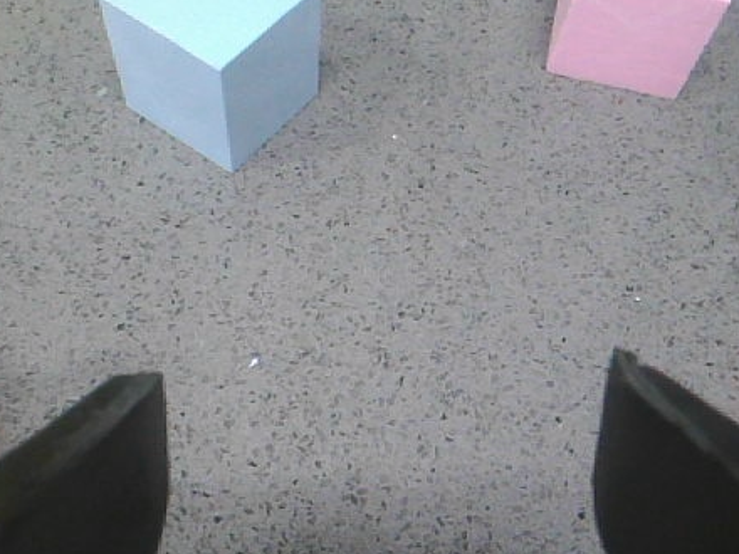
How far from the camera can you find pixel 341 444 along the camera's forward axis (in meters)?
0.288

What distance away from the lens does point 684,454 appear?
3.65 inches

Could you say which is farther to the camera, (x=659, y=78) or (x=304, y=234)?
(x=659, y=78)

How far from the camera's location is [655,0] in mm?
342

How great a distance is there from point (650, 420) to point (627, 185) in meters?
0.274

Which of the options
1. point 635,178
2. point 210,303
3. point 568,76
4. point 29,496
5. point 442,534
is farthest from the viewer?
point 568,76

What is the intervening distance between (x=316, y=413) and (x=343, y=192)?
0.098 metres

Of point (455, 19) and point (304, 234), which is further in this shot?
point (455, 19)

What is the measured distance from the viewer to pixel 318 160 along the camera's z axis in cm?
35.1

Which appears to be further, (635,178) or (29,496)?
(635,178)

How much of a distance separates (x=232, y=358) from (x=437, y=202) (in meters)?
0.108

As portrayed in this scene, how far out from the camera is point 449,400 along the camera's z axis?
0.299m

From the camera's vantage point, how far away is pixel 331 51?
386 mm

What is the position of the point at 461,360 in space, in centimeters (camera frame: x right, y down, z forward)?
(3.4, 3.1, 30.8)

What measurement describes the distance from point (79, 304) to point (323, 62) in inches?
6.21

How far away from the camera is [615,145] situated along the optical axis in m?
0.368

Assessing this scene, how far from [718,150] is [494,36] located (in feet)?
0.386

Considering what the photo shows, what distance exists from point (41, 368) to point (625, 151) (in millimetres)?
257

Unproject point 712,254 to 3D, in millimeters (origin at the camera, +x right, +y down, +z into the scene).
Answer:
(142, -10, 341)

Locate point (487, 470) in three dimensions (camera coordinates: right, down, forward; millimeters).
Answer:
(41, 66, 287)

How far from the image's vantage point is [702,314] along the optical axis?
326mm

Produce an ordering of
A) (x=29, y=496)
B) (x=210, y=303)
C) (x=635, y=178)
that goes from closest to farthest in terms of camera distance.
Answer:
(x=29, y=496), (x=210, y=303), (x=635, y=178)

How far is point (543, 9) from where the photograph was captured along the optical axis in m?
0.412
